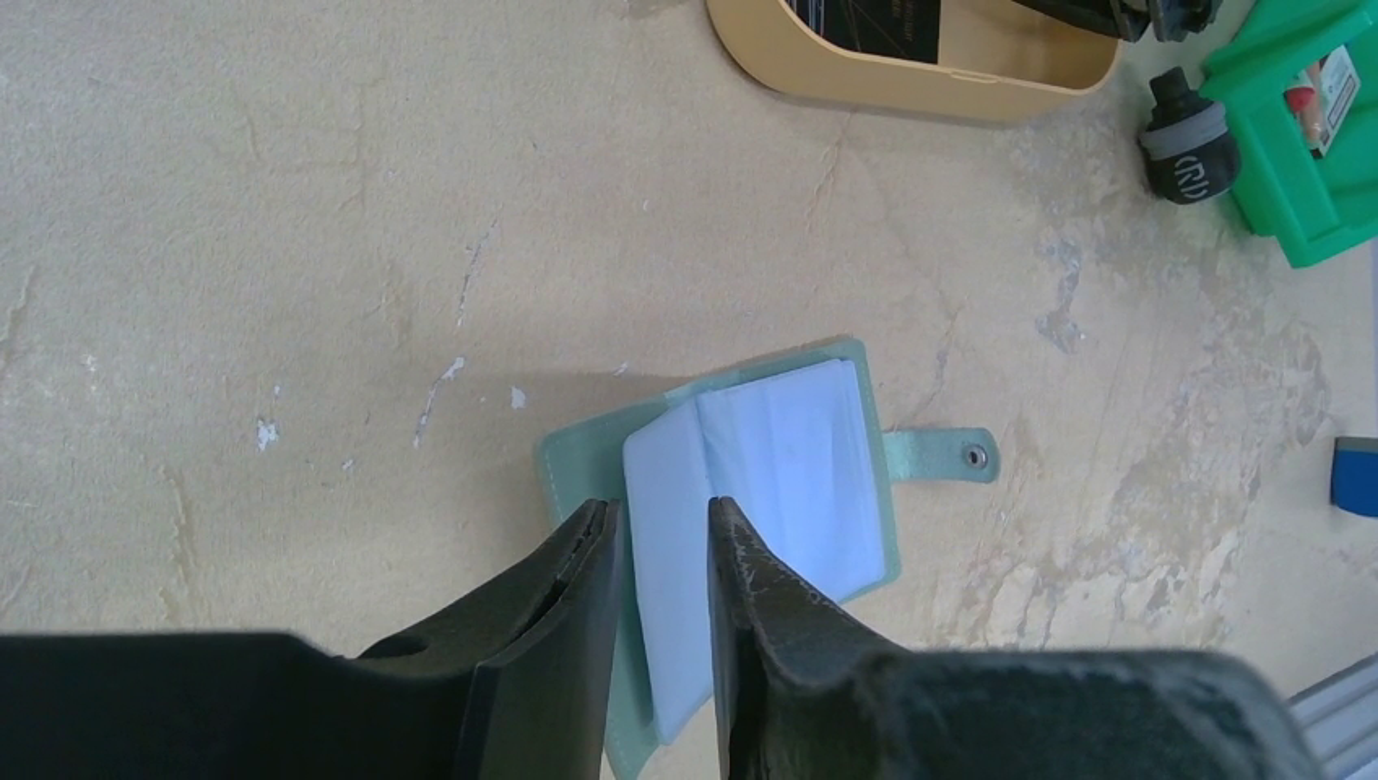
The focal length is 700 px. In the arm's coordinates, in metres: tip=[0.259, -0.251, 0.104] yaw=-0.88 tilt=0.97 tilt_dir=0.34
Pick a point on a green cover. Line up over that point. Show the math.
Green cover: at (580, 450)
Where the gripper would land: (552, 486)
Gap right in the picture ≈ 0.010 m
Gap up in the picture ≈ 0.012 m
Picture right, in the arm's axes = (cos(yaw), sin(yaw)) = (cos(-0.88), sin(-0.88)) = (0.637, -0.771)
Picture up, in the arm's axes = (-sin(yaw), cos(yaw)) = (0.771, 0.637)
Move = gap right · picture right + gap up · picture up = 0.010 · (0.637, -0.771) + 0.012 · (0.771, 0.637) = (0.016, 0.000) m
New position = tip + move = (0.259, -0.251) + (0.016, 0.000) = (0.275, -0.251) m
Distance to move = √(0.016² + 0.000²) = 0.016 m
Already lined up (within 0.02 m)? 0.016 < 0.02, so yes
